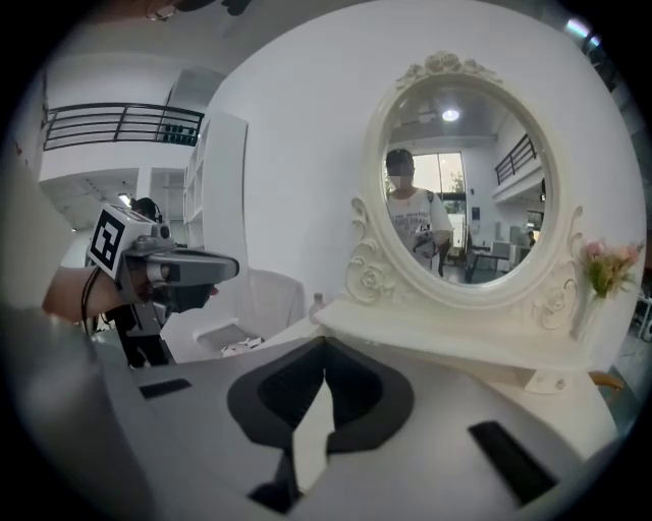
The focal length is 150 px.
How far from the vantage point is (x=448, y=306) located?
309 mm

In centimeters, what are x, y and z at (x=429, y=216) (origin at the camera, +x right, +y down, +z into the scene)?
(25.9, -11.3, 33.5)

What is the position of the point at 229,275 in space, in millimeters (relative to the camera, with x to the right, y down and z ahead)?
(-116, 17, 167)

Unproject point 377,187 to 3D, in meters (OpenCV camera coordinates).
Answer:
(0.132, -0.188, 0.361)

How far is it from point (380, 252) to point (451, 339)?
271 mm

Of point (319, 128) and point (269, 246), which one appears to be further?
point (269, 246)

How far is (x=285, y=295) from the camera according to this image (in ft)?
2.160

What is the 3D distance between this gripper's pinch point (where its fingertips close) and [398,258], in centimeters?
32.4

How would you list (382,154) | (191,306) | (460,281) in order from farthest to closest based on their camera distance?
1. (382,154)
2. (460,281)
3. (191,306)

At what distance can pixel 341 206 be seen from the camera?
489 mm

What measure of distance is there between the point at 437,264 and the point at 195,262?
1.524 feet

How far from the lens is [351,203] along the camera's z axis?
0.411 m

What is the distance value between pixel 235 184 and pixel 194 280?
0.911 meters

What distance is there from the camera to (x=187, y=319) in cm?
63.7

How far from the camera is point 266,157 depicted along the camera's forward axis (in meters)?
0.680

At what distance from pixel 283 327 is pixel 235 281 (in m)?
0.452

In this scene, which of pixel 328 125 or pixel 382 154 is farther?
pixel 328 125

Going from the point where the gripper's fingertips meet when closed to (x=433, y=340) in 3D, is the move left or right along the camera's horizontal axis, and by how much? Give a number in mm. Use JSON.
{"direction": "right", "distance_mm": 237}

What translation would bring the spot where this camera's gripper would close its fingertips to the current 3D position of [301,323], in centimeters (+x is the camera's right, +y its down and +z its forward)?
(-8.2, 16.8, 41.3)

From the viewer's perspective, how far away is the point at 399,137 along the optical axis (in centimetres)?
32.6

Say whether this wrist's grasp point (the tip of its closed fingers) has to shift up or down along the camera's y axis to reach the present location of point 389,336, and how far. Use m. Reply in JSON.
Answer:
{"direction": "down", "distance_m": 0.112}

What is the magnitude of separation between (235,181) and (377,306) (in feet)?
3.281

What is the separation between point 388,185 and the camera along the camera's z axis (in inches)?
14.50

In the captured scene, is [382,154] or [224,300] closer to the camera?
[382,154]

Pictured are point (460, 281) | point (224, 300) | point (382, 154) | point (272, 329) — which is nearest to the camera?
point (460, 281)

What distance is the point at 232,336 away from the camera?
0.786m

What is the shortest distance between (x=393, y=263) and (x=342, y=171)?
33.6 cm
